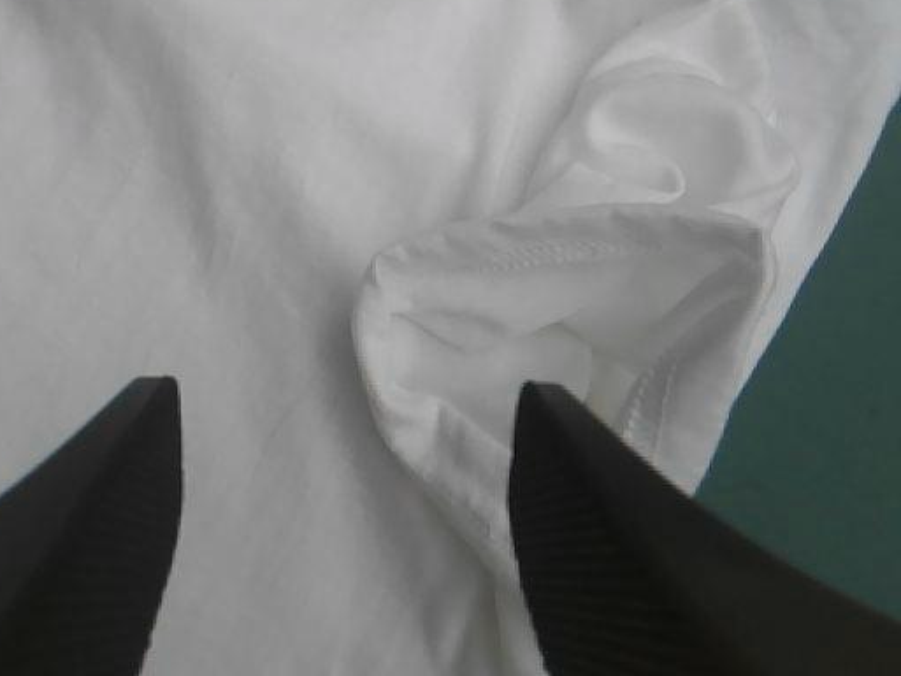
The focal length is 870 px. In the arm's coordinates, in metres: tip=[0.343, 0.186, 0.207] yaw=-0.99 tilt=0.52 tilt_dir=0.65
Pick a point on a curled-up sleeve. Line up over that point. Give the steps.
Curled-up sleeve: at (605, 273)
Going straight down, the gripper lands at: (354, 399)
Gap right in the image: about 0.064 m
Gap up in the image: about 0.033 m
Image right, in the arm's axes = (cos(yaw), sin(yaw)) = (cos(-0.99), sin(-0.99)) = (0.549, -0.836)
Image up, in the arm's axes = (-sin(yaw), cos(yaw)) = (0.836, 0.549)
Move = gap right * image right + gap up * image up = 0.064 * (0.549, -0.836) + 0.033 * (0.836, 0.549) = (0.063, -0.035) m
New position = tip + move = (0.343, 0.186) + (0.063, -0.035) = (0.406, 0.151) m
Length of the move = sqrt(0.063^2 + (-0.035)^2) = 0.072 m
Lined up already (within 0.02 m)? 0.072 >= 0.02, so no
